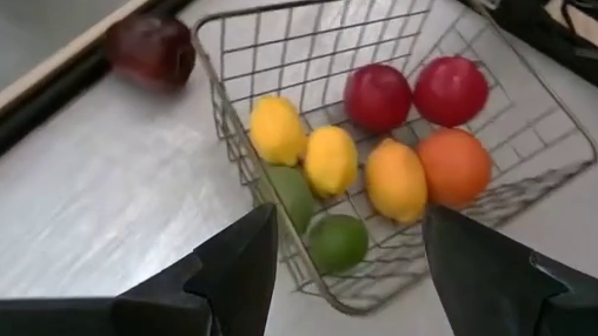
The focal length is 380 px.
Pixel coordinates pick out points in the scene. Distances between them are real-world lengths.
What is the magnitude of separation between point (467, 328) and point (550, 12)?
72.0 centimetres

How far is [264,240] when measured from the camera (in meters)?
0.087

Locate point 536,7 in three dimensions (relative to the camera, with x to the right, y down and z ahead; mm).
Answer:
(350, -237, 536)

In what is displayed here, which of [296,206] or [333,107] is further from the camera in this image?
[333,107]

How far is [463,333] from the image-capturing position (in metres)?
0.083

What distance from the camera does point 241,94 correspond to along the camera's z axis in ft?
1.296

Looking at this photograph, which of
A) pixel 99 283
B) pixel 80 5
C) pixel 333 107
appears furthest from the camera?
pixel 80 5

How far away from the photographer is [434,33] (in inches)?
20.69

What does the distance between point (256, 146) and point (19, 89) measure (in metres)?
0.201

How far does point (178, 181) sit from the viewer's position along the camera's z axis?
338 mm

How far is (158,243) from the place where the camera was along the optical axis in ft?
1.023

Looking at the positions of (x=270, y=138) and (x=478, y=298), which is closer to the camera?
(x=478, y=298)

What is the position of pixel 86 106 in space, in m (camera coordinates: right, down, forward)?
(-0.190, -0.055, 0.345)

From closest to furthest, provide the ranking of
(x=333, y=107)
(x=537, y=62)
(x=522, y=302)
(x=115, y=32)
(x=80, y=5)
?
1. (x=522, y=302)
2. (x=115, y=32)
3. (x=333, y=107)
4. (x=537, y=62)
5. (x=80, y=5)

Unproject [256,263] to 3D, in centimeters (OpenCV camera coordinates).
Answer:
(-0.9, 2.0, 8.2)

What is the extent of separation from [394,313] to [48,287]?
272 millimetres

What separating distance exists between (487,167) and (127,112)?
337 mm

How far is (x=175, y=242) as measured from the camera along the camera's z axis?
315 millimetres

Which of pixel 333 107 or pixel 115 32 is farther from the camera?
pixel 333 107

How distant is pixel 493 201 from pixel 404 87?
6.00 inches

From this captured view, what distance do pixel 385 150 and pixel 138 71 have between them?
0.234 meters

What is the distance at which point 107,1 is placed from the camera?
1.458 m

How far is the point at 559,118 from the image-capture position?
0.510 metres
